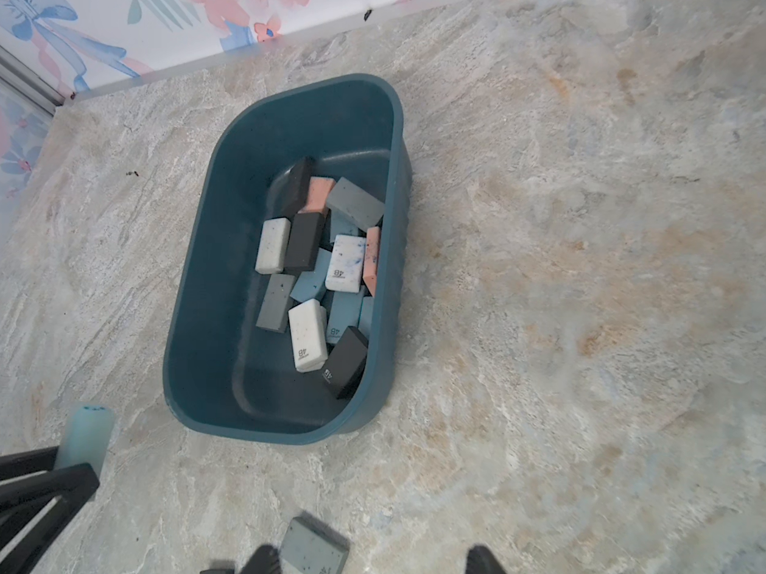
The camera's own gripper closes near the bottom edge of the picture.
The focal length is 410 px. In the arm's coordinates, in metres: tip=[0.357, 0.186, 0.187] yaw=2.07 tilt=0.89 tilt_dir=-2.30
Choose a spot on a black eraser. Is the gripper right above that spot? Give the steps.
Black eraser: pixel (342, 369)
Going straight down, the gripper lands at: (485, 528)
Offset right in the picture ≈ -0.087 m
Offset up in the picture ≈ 0.094 m
Picture right, in the arm's axes = (cos(yaw), sin(yaw)) = (cos(2.07), sin(2.07)) = (-0.479, 0.878)
Picture up, in the arm's axes = (-sin(yaw), cos(yaw)) = (-0.878, -0.479)
Move = offset right × picture right + offset up × picture up = -0.087 × (-0.479, 0.878) + 0.094 × (-0.878, -0.479) = (-0.041, -0.121) m
New position = tip + move = (0.357, 0.186) + (-0.041, -0.121) = (0.316, 0.065) m
Distance to move = √((-0.041)² + (-0.121)²) = 0.128 m
Lined up (within 0.02 m)? 0.128 ≥ 0.02, so no
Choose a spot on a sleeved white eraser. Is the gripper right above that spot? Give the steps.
Sleeved white eraser: pixel (346, 263)
Going straight down, the gripper lands at: (485, 528)
Offset right in the picture ≈ -0.084 m
Offset up in the picture ≈ 0.169 m
Picture right, in the arm's axes = (cos(yaw), sin(yaw)) = (cos(2.07), sin(2.07)) = (-0.479, 0.878)
Picture up, in the arm's axes = (-sin(yaw), cos(yaw)) = (-0.878, -0.479)
Move = offset right × picture right + offset up × picture up = -0.084 × (-0.479, 0.878) + 0.169 × (-0.878, -0.479) = (-0.108, -0.155) m
New position = tip + move = (0.357, 0.186) + (-0.108, -0.155) = (0.249, 0.031) m
Distance to move = √((-0.108)² + (-0.155)²) = 0.189 m
Lined up (within 0.02 m)? 0.189 ≥ 0.02, so no
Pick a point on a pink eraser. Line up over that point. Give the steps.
Pink eraser: pixel (322, 184)
Going straight down, the gripper lands at: (485, 528)
Offset right in the picture ≈ -0.112 m
Offset up in the picture ≈ 0.247 m
Picture right, in the arm's axes = (cos(yaw), sin(yaw)) = (cos(2.07), sin(2.07)) = (-0.479, 0.878)
Picture up, in the arm's axes = (-sin(yaw), cos(yaw)) = (-0.878, -0.479)
Move = offset right × picture right + offset up × picture up = -0.112 × (-0.479, 0.878) + 0.247 × (-0.878, -0.479) = (-0.163, -0.217) m
New position = tip + move = (0.357, 0.186) + (-0.163, -0.217) = (0.194, -0.031) m
Distance to move = √((-0.163)² + (-0.217)²) = 0.271 m
Lined up to begin with (within 0.02 m)? 0.271 ≥ 0.02, so no
